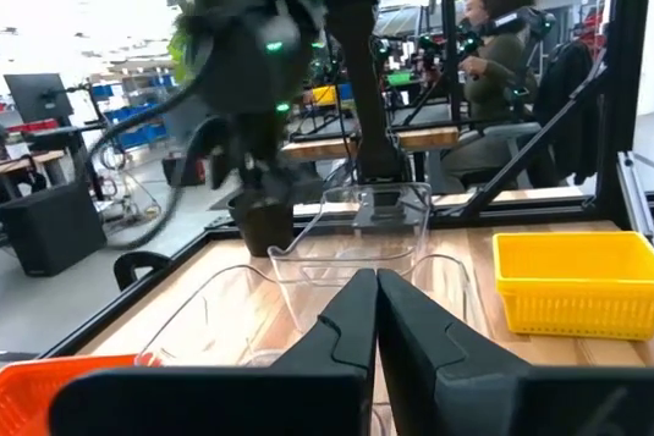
1. Please work out how wide the monitor located at (39, 94) is. Round it. Reply in plain English.
The monitor located at (39, 94) is roughly 47 cm across.
2. Need depth of the yellow basket located at (588, 283) from the camera. Round it. Reply in plain English.
The yellow basket located at (588, 283) lies at roughly 37 cm from the camera.
3. For the monitor located at (39, 94) and the orange basket located at (4, 410), which is farther from the camera? Reply in plain English.
Depth comparison of the monitor located at (39, 94) and the orange basket located at (4, 410): the farther is the monitor.
